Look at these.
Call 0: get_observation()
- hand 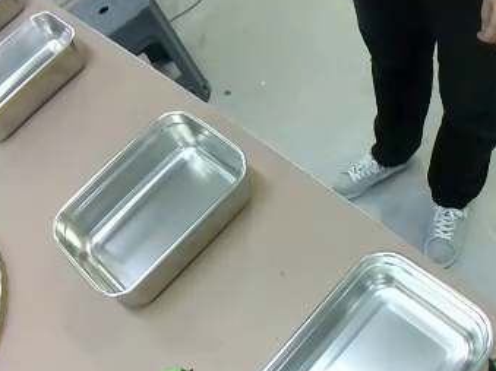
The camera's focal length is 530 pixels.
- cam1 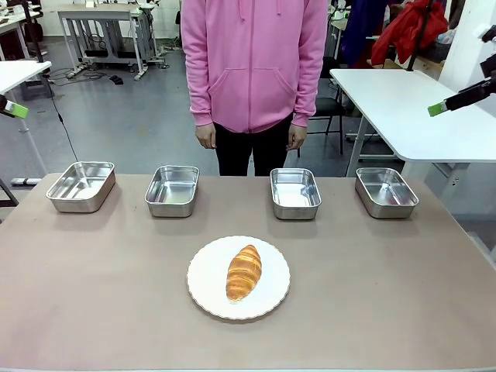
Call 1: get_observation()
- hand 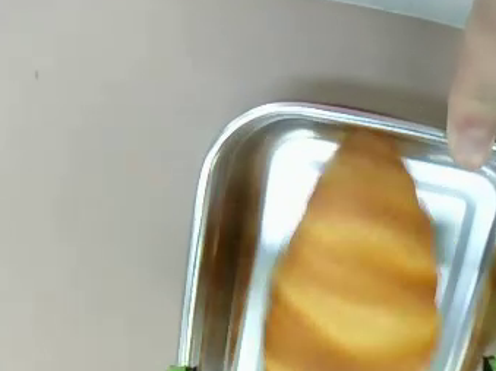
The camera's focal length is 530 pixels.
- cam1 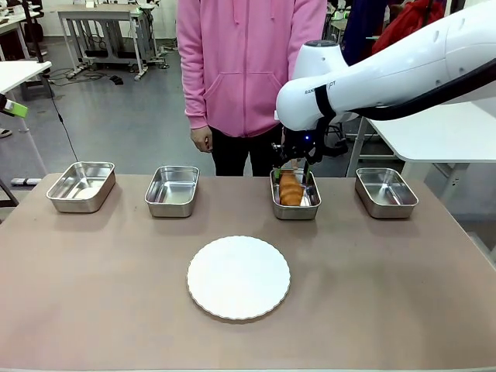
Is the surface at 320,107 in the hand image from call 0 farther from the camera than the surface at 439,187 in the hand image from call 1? yes
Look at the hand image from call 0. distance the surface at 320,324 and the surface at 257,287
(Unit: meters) 0.088 m
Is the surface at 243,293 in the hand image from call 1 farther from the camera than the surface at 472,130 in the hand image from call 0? no
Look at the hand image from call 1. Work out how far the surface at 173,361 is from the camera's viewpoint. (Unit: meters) 0.245 m
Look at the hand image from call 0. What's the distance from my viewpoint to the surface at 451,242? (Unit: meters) 1.335 m
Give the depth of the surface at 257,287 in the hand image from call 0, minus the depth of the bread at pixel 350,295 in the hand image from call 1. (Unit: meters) 0.309 m
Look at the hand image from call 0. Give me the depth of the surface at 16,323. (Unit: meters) 0.522 m
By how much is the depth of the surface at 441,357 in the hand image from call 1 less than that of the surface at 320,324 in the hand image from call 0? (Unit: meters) 0.190 m
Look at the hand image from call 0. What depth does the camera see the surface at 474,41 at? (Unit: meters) 0.830 m
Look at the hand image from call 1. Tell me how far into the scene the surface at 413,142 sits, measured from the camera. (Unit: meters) 0.171 m
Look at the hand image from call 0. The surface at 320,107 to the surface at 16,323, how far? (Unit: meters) 1.385 m
